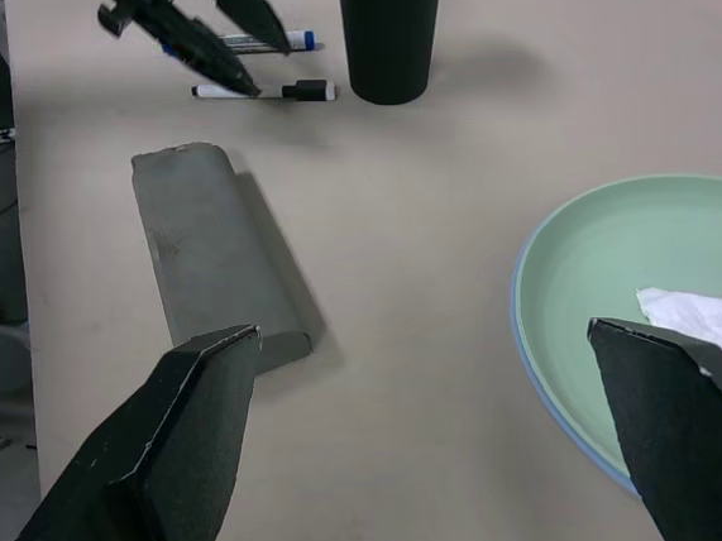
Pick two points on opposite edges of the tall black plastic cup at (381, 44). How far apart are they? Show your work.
Actual size ≈ 6.1 cm
Edge pixels: (345, 44), (431, 44)
Size in pixels = 431 − 345 = 86 px
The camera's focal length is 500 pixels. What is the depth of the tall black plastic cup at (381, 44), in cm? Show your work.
Depth = focal length × actual size ÷ size in pixels = 500 × 6.1 ÷ 86 = 35.5 cm
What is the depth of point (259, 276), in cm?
27.1
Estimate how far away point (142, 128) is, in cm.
38.0
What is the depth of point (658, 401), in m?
0.079
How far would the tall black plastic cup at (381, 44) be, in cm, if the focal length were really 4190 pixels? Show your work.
Depth = focal length × actual size ÷ size in pixels = 4190 × 6.1 ÷ 86 = 297.2 cm
